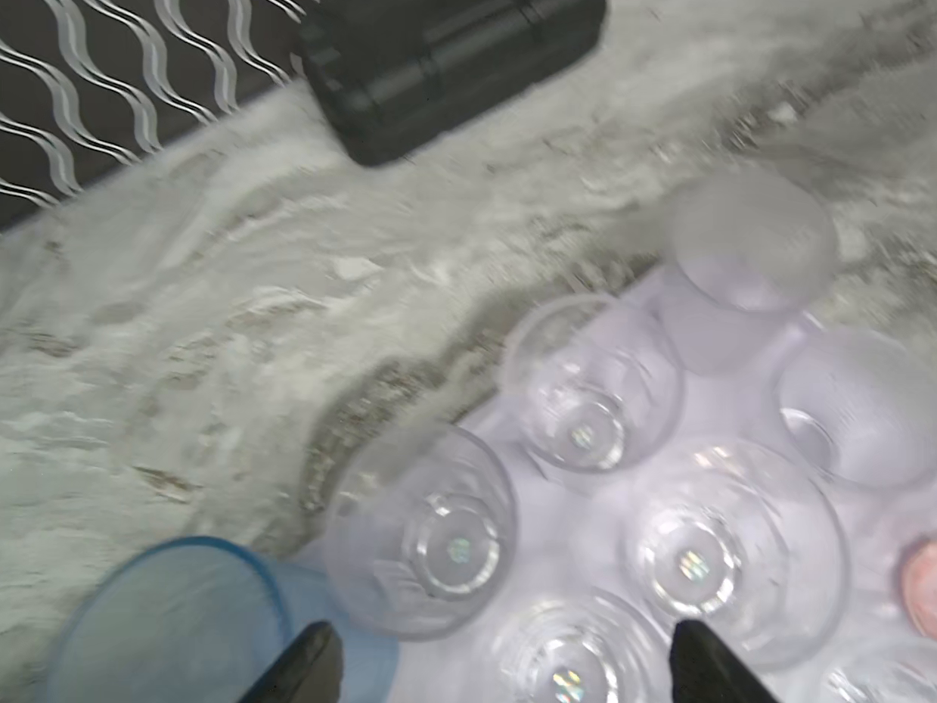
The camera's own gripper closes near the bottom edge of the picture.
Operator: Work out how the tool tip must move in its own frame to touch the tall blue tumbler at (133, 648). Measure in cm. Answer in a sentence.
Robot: The gripper should go 12.3cm to the left, 6.5cm down and 4.7cm forward.
